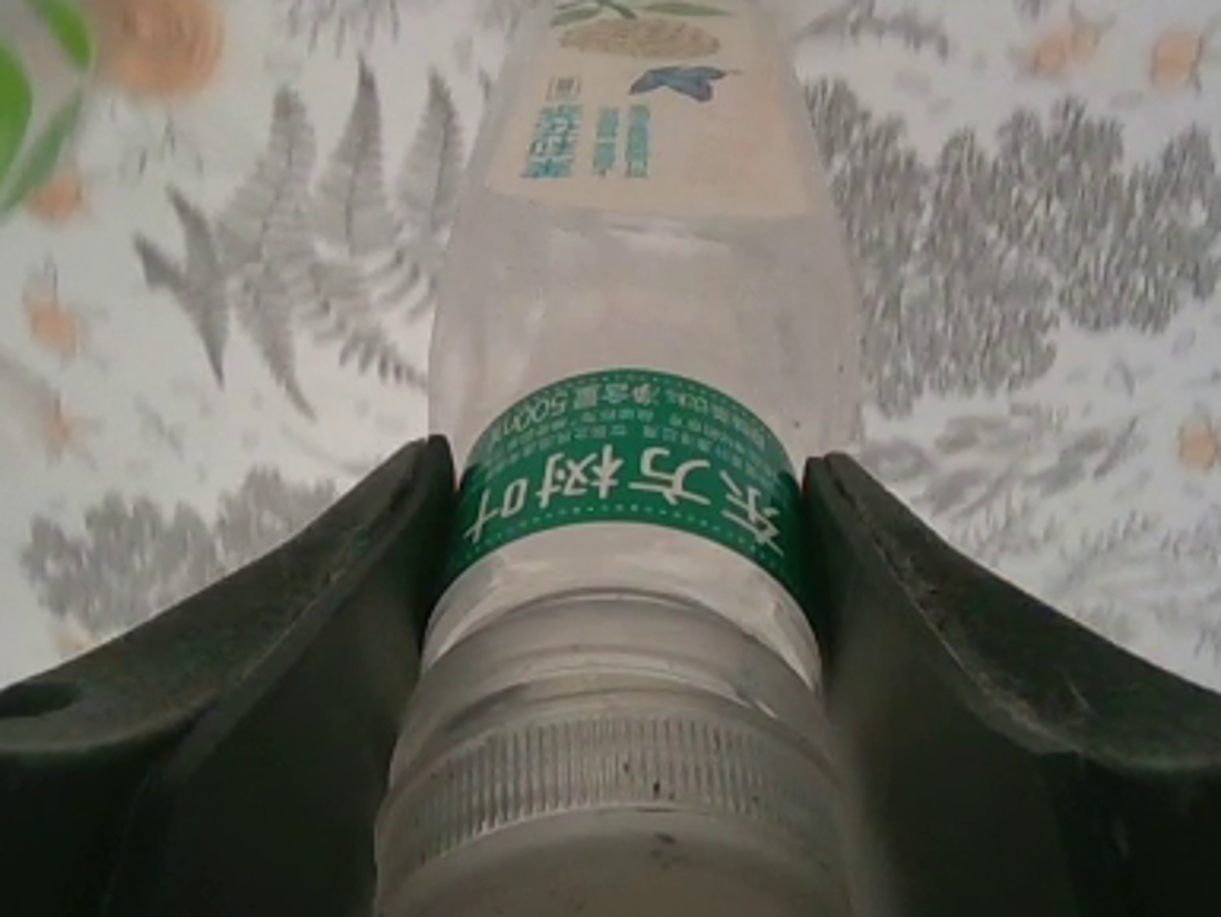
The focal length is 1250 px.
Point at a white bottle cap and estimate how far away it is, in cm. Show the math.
Pixel: (613, 893)
Endpoints: (378, 834), (838, 834)
Size in the image = 838 − 378 = 460 px
Actual size ≈ 3.9 cm
Depth = focal length × actual size ÷ size in the image = 1250 × 3.9 ÷ 460 = 10.6 cm
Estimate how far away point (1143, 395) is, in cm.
35.0
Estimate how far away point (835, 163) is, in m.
0.320
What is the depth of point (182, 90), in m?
0.319
